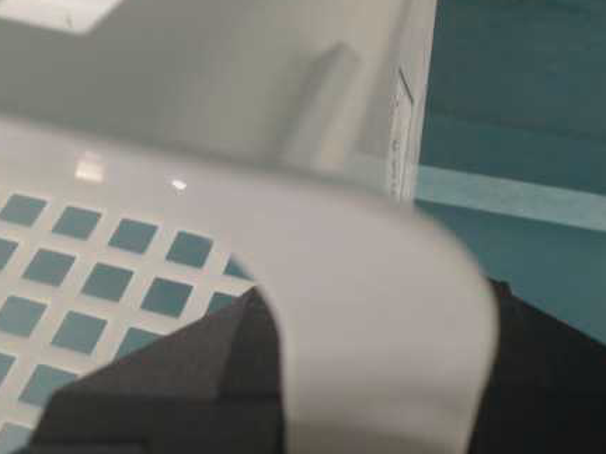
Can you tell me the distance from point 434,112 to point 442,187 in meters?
0.025

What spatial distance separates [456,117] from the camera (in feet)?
0.855

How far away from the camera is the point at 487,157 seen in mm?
265

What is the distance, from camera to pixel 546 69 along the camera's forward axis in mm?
245

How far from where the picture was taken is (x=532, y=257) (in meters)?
0.279

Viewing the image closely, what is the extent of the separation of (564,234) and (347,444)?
18.9cm

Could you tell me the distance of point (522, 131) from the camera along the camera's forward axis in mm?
257

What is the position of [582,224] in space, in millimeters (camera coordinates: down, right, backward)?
(-1, 83, -268)

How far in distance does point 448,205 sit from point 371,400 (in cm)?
18.8

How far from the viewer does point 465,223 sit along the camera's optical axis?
0.280m

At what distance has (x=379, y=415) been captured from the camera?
3.79 inches

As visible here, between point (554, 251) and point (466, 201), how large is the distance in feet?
0.103

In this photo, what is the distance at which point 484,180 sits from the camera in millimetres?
269

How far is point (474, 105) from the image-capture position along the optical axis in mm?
257

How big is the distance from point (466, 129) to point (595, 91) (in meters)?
0.037

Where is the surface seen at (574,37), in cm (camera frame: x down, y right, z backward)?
(-5.0, 7.1, -23.8)

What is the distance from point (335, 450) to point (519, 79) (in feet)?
0.564

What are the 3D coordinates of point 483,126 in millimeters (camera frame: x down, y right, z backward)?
(-29, 51, -260)
